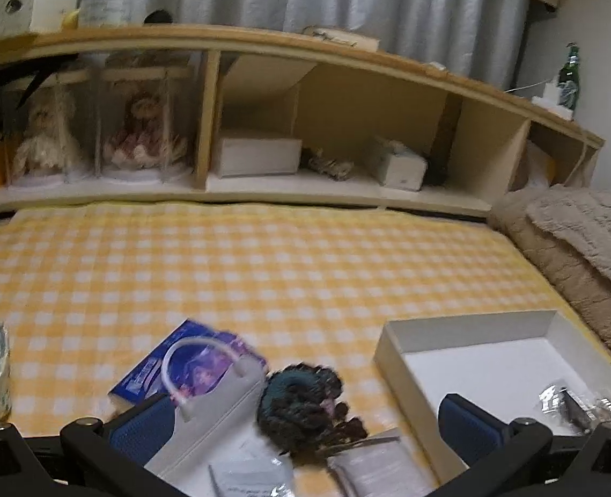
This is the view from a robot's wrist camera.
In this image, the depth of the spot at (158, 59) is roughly 61.9 cm.
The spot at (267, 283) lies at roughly 52.9 cm from the camera.
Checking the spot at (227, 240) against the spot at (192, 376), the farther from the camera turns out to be the spot at (227, 240).
